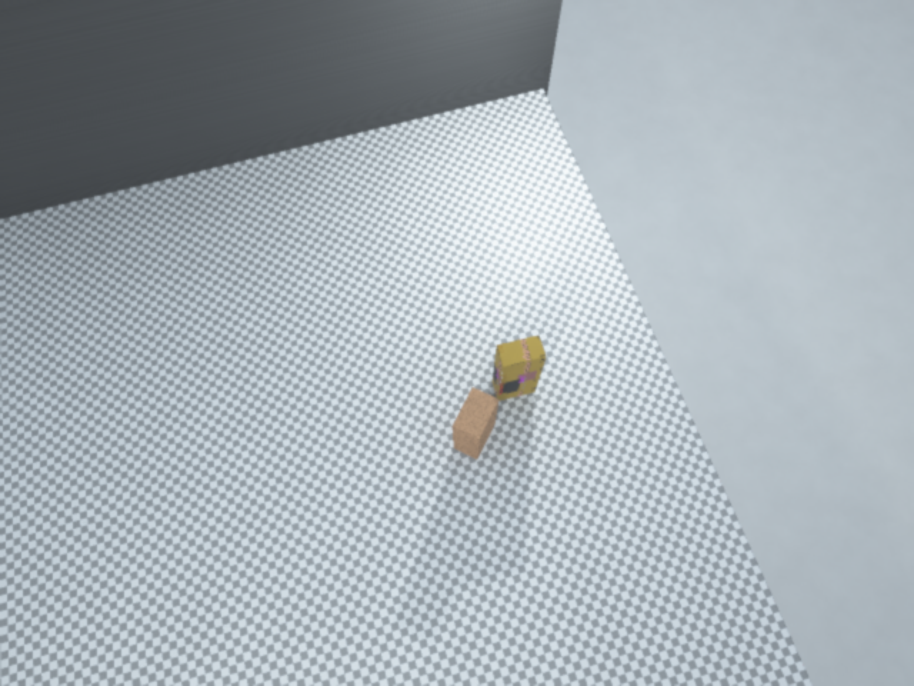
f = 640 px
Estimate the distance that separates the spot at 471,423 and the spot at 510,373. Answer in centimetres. 9 cm
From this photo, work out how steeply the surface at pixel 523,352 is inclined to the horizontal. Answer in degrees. 0°
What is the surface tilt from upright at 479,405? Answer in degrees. 90°
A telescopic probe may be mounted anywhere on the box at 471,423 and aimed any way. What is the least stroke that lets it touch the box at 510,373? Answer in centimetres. 4 cm
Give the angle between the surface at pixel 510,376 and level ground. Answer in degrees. 90°
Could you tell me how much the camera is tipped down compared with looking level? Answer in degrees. 67°
